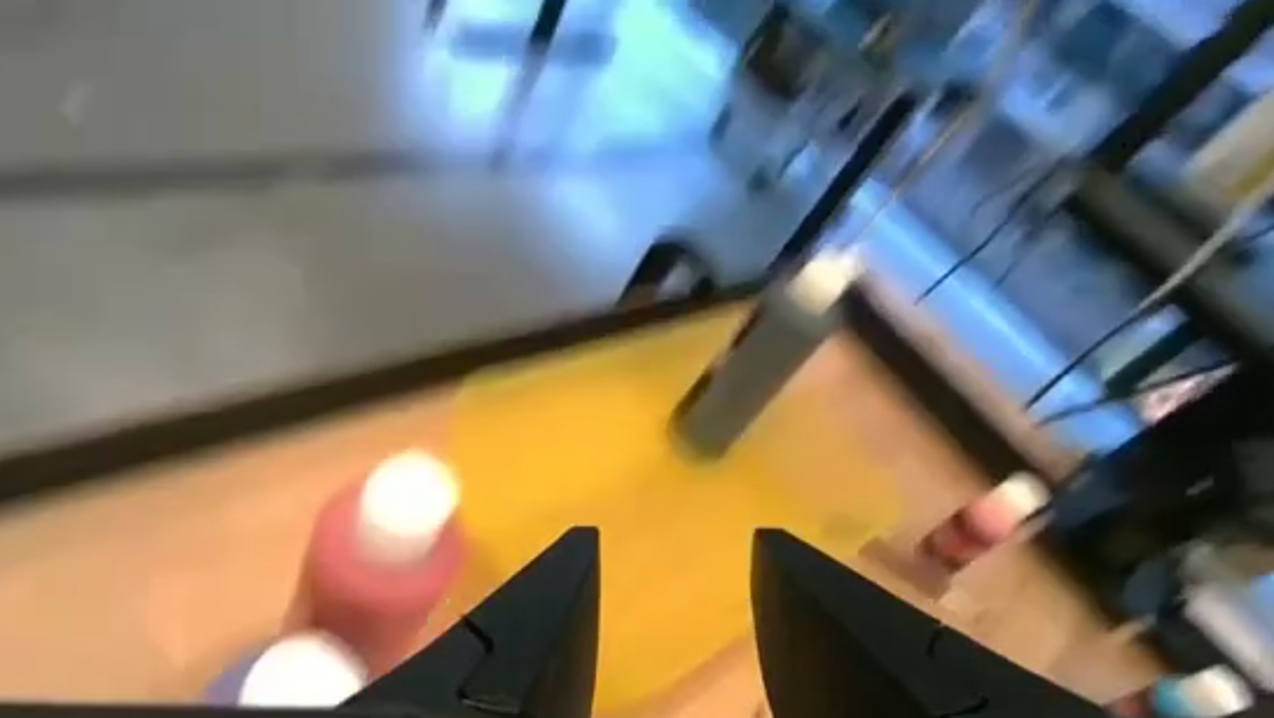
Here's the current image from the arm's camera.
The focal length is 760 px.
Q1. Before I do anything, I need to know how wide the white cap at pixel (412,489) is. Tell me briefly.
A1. Roughly 2.6 cm.

